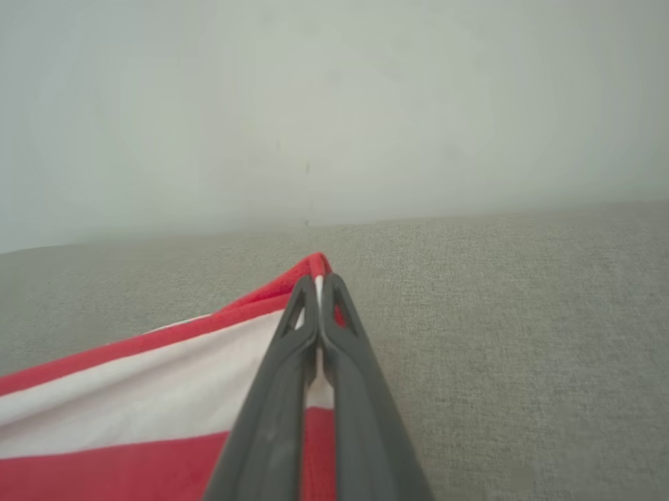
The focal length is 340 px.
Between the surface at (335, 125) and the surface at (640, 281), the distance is 33.4cm.
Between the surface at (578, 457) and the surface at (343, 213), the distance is 39.4cm.
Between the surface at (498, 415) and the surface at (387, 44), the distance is 35.6cm.
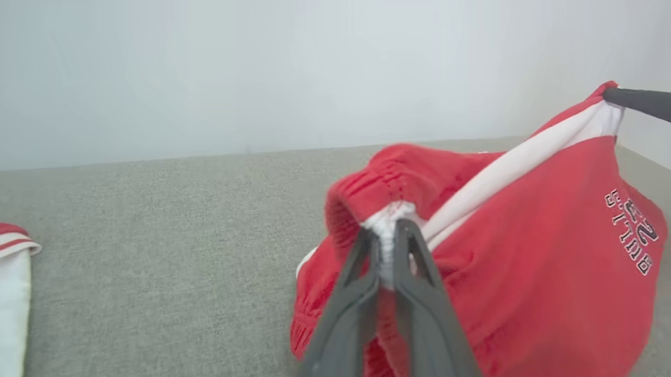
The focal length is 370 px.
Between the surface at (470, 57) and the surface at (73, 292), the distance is 63.3cm.
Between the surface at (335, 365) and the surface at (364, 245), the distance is 3.7cm.
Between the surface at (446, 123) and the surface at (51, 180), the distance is 57.8cm.
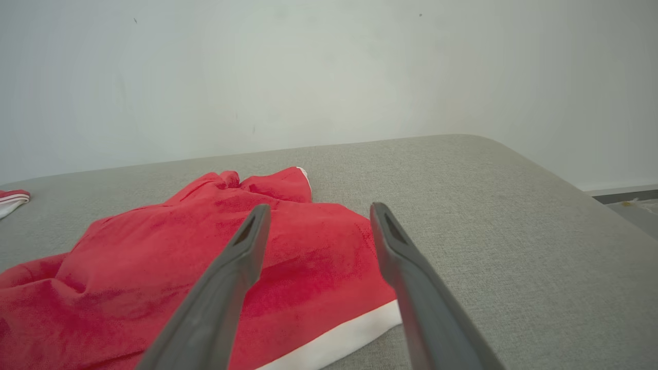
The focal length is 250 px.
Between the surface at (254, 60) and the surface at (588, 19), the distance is 74.7cm.
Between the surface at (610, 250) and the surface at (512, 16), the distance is 54.8cm.
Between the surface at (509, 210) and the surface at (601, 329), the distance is 13.2cm.
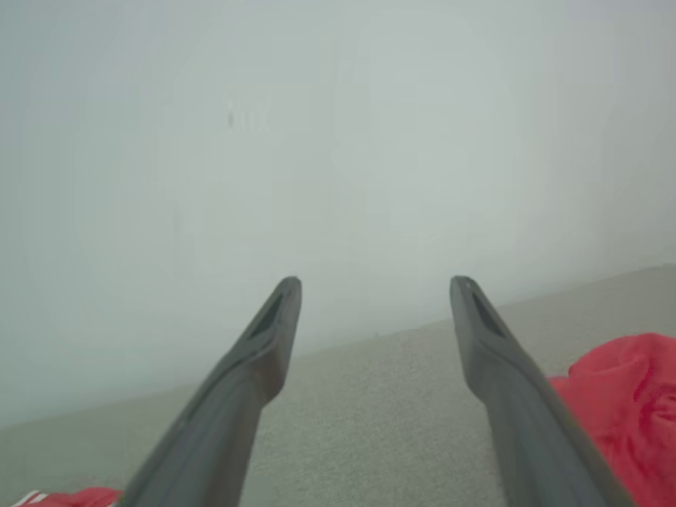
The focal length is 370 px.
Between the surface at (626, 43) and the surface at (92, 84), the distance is 76.4cm.
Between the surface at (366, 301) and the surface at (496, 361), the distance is 50.8cm.
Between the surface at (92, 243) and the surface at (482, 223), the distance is 55.2cm.
